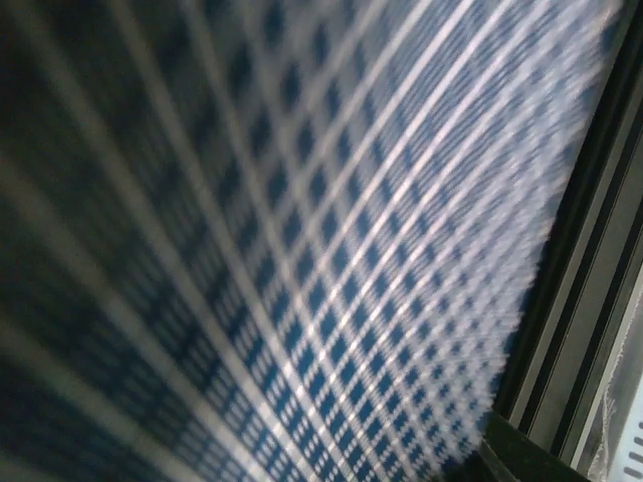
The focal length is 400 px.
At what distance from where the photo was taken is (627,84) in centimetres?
28.6

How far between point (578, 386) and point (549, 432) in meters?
0.038

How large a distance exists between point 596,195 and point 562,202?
24 millimetres

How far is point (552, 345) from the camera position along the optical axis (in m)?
0.264

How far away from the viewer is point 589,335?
0.885ft

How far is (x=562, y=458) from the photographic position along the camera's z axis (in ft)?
0.863

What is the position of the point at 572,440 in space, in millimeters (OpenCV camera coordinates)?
(167, 133, 264)

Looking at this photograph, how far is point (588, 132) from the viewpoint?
0.280 meters

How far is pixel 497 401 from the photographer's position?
0.860ft

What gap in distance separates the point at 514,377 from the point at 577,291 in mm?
73

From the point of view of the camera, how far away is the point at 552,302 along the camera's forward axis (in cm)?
26.6

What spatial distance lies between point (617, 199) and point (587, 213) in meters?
0.027

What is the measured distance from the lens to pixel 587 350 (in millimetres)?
269

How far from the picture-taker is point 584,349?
269 mm

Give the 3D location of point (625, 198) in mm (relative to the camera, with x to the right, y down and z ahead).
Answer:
(215, -33, 279)

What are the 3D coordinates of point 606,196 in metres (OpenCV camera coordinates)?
(0.199, -0.034, 0.276)
